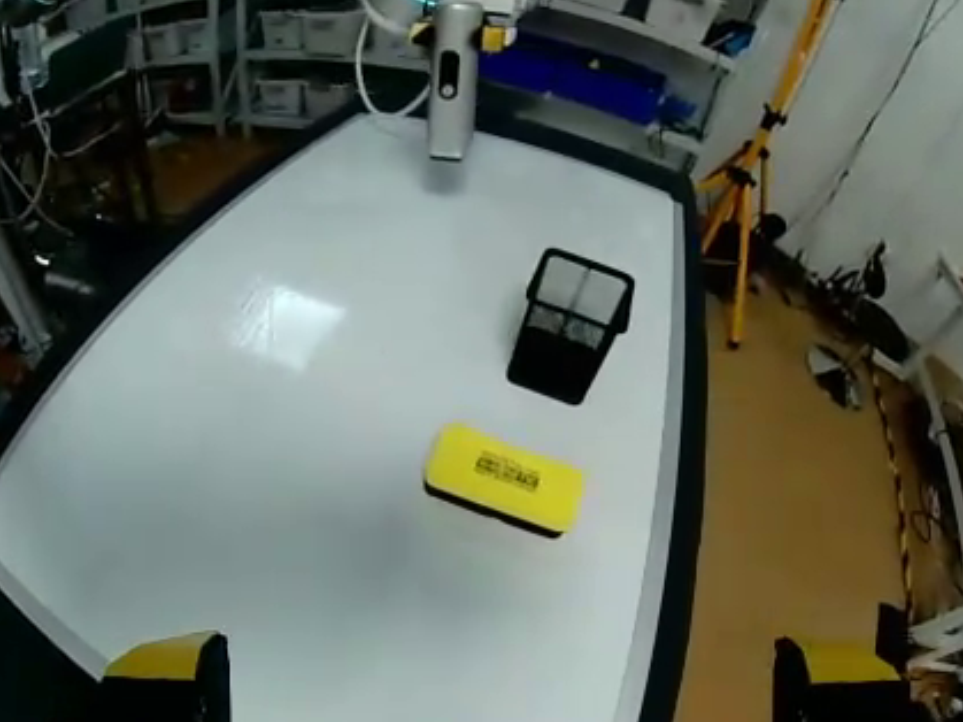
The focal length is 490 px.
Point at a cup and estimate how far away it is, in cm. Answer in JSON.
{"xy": [573, 323], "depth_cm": 34.6}
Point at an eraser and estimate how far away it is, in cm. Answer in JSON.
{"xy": [504, 477], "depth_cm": 34.2}
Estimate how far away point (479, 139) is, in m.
0.700
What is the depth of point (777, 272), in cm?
224.7
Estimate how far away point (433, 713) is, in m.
0.266
